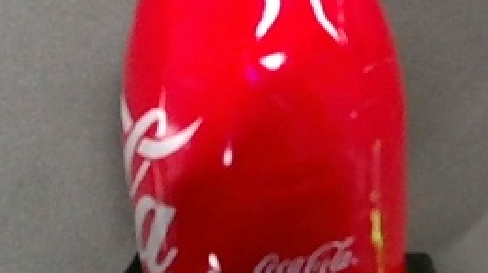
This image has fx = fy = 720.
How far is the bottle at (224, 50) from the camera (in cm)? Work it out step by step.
Real size ≈ 4.2 cm
Endpoints: (128, 50), (393, 50)
Apparent size = 393 − 128 = 265 px
Distance from the camera = focal length × real size / apparent size = 720 × 4.2 / 265 = 11.4 cm
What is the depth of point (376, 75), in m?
0.112
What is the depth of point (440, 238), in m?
0.165
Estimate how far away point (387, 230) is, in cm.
11.9
